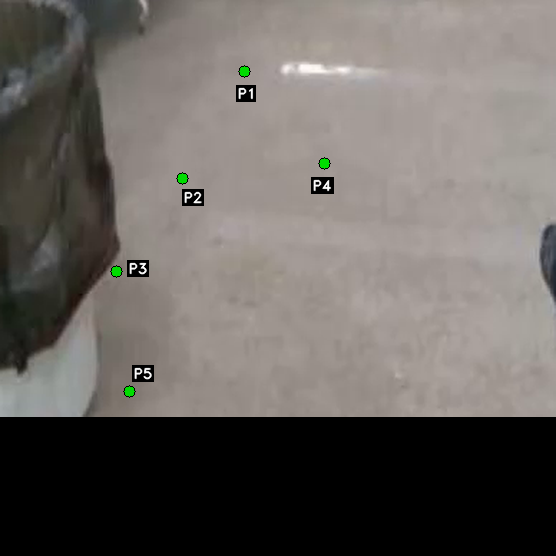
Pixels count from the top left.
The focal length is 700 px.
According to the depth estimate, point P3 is 74 cm from the camera.
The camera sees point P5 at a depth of 61 cm.
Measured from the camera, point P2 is 89 cm away.
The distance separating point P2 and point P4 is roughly 18 cm.
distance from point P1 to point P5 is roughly 62 cm
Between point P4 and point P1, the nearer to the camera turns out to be point P4.
